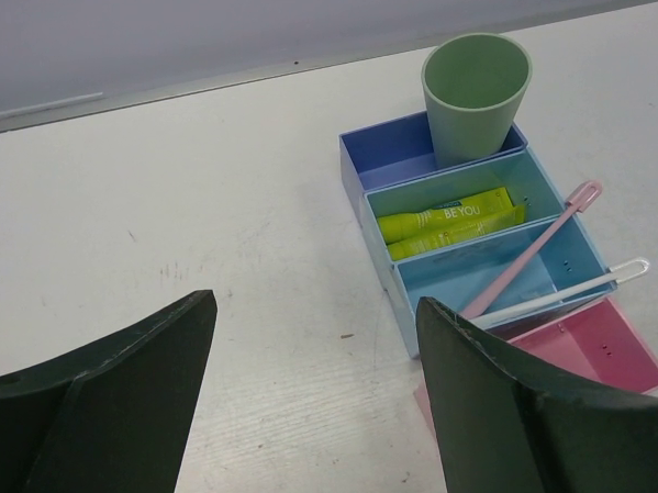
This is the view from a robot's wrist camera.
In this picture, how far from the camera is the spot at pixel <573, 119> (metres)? I'd estimate 0.516 m.
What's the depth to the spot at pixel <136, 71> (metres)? I'd estimate 0.572 m.
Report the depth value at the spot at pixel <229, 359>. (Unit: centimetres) 40.6 cm from the camera.
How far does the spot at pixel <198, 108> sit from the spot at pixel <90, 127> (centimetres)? Just about 13.7 cm.
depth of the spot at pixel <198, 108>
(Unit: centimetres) Close to 54.7 cm.
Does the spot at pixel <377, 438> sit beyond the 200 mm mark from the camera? yes
